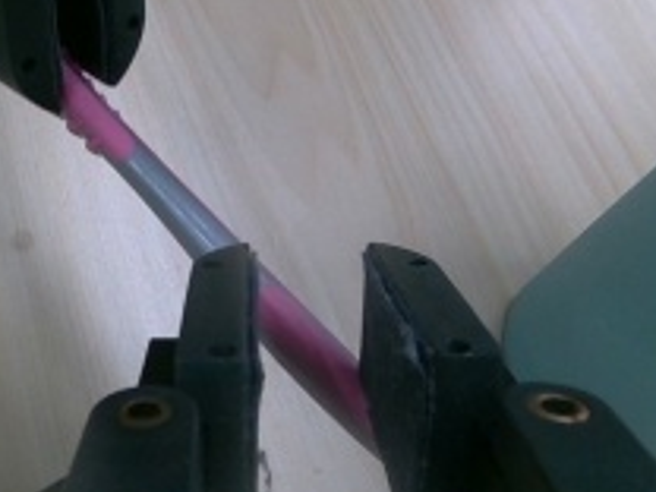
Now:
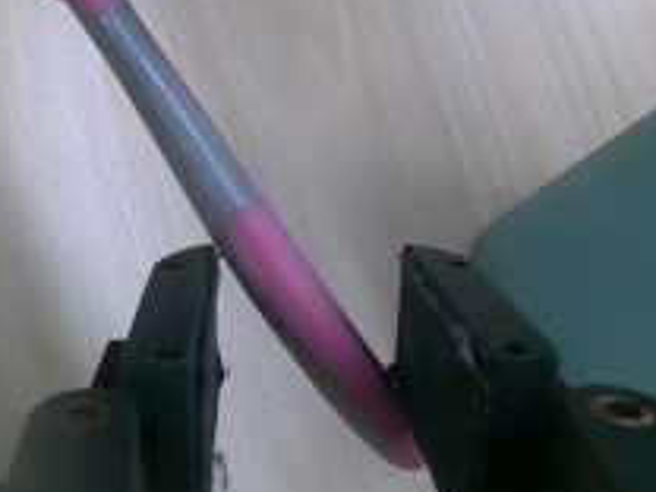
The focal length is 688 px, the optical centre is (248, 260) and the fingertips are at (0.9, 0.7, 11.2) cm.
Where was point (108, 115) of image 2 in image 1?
[155, 229]
